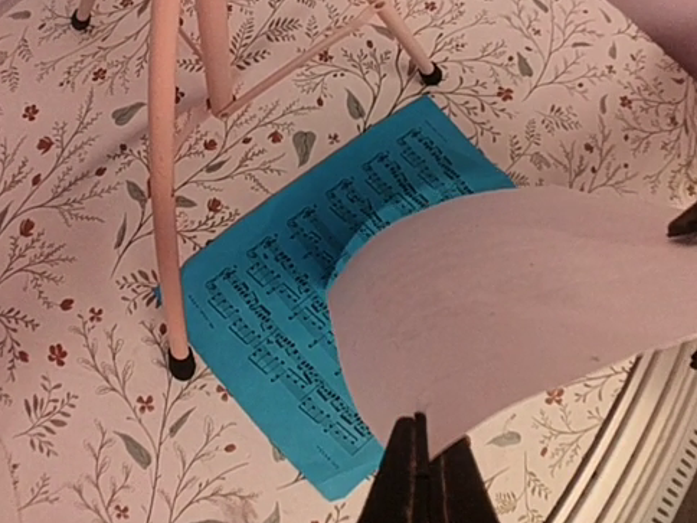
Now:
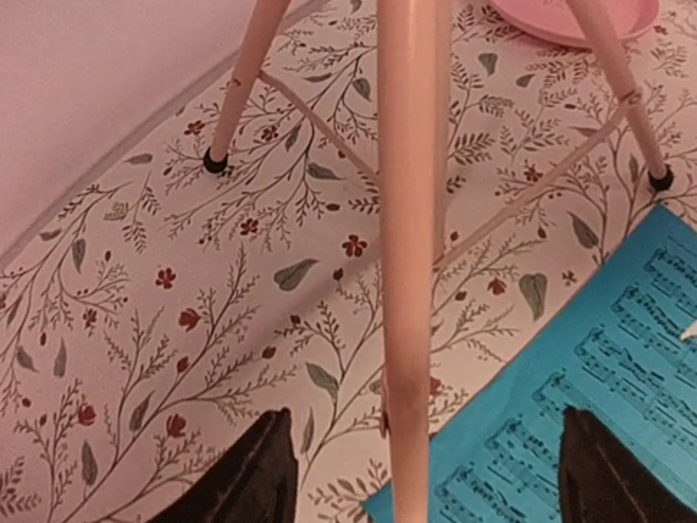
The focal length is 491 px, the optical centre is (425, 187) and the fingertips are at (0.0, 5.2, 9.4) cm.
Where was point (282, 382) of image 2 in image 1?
[107, 194]
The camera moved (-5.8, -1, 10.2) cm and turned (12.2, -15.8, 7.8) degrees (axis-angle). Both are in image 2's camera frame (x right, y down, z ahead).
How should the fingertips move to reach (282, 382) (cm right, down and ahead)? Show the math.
In image 1: (107, 194)
Lens distortion: too large to triangulate
Depth by eye ~ 27.7 cm
Right of the camera ~ -8.7 cm
Down from the camera ~ 12.0 cm
From the fingertips = (right, down, depth) - fingertips = (-8.7, 12.0, 27.7) - (0.0, 5.2, 9.4) = (-8.7, 6.8, 18.3) cm
Between the fingers? no
